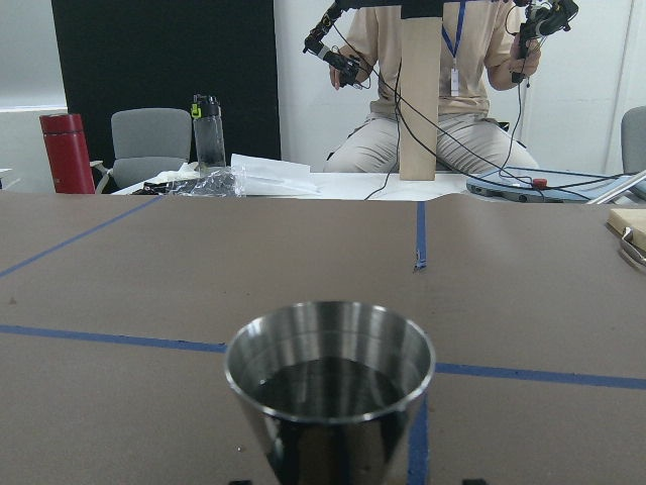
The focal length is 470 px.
[request] Compute the depth of the spot at pixel (342, 220) in camera coordinates. Round it.
[reply] about 2ft
[request] Compute the depth of the spot at pixel (345, 184) in camera coordinates. Round it.
[reply] about 4ft
[request] Compute the depth of the spot at pixel (606, 108) in camera coordinates. Round it.
[reply] about 8ft
[request] Compute the depth of the spot at pixel (575, 82) in camera coordinates. Round it.
[reply] about 7ft
[request] Compute the depth of the spot at pixel (524, 103) in camera coordinates. Round it.
[reply] about 8ft
